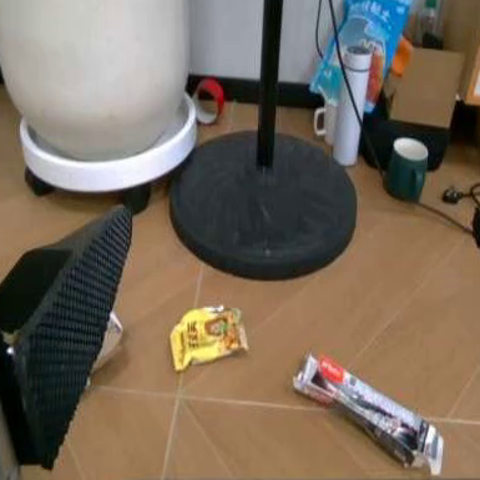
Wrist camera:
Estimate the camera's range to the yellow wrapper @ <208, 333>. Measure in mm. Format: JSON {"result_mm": 682}
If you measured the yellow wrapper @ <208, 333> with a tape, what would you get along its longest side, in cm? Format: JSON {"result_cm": 12.0}
